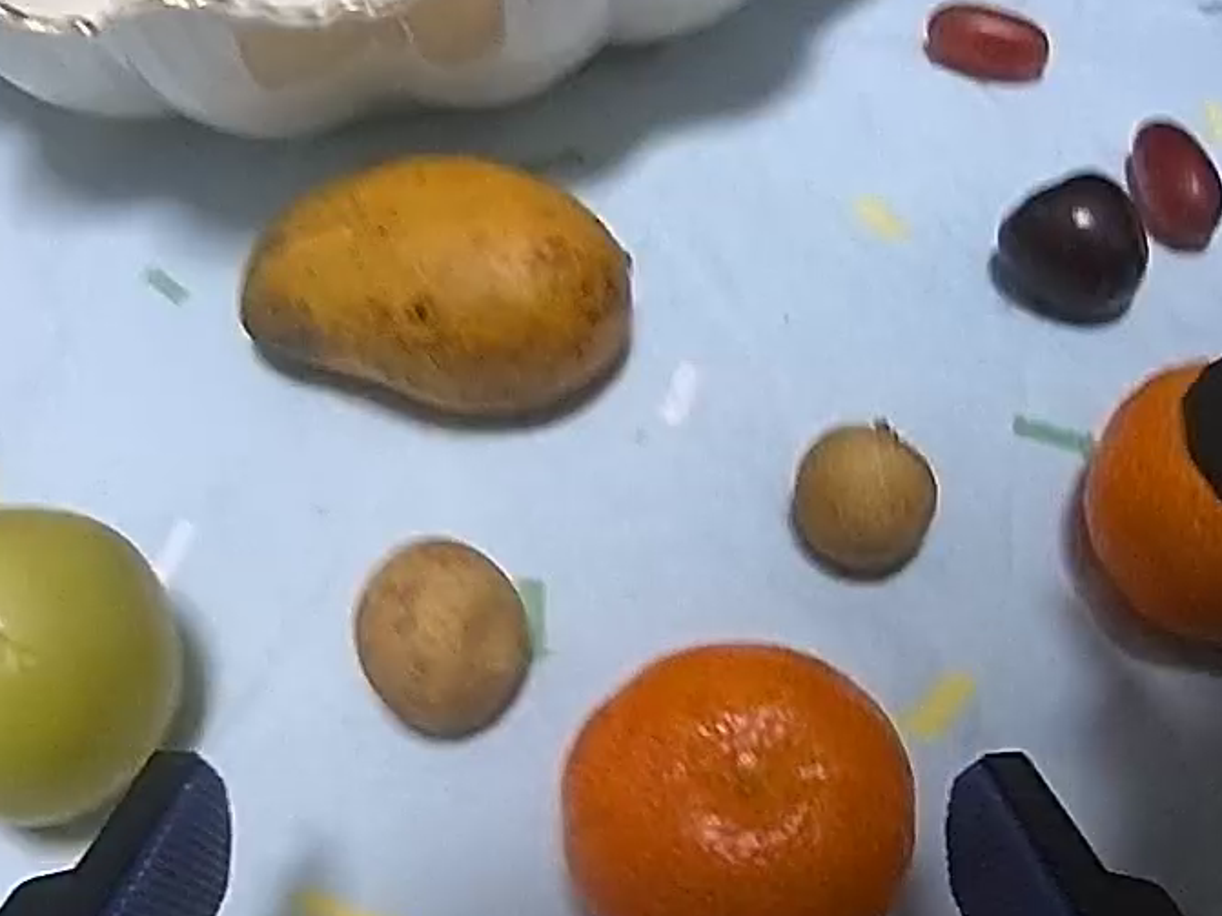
How far should the jaws open to grab the small tan fruit seen at <865, 492>? Tell me briefly.
Probably around 2.3 cm.

What distance separates the small tan fruit seen at <865, 492> from the green fruit seen at <26, 632>? Tell me briefly.
Around 12.3 cm.

Who is nearer to the camera, the small tan fruit seen at <865, 492> or the green fruit seen at <26, 632>? Tell me briefly.
The green fruit.

